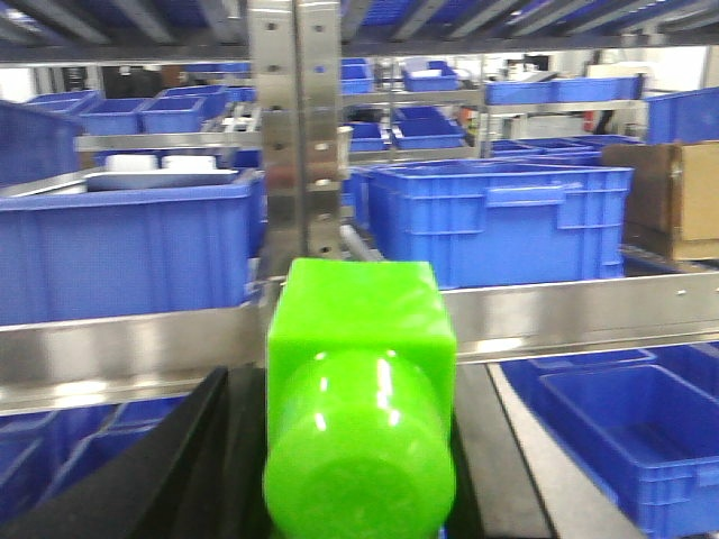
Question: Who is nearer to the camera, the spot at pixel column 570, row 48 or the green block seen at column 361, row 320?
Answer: the green block seen at column 361, row 320

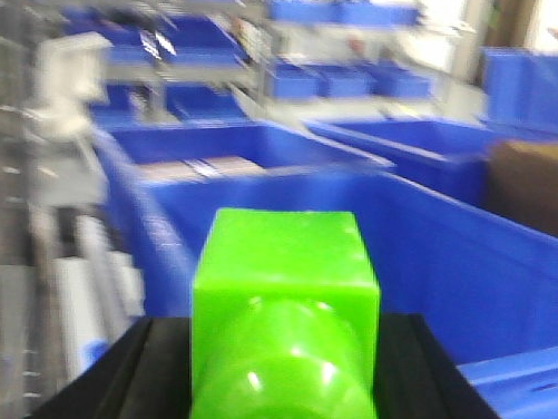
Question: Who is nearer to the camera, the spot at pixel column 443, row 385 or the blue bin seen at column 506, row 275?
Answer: the spot at pixel column 443, row 385

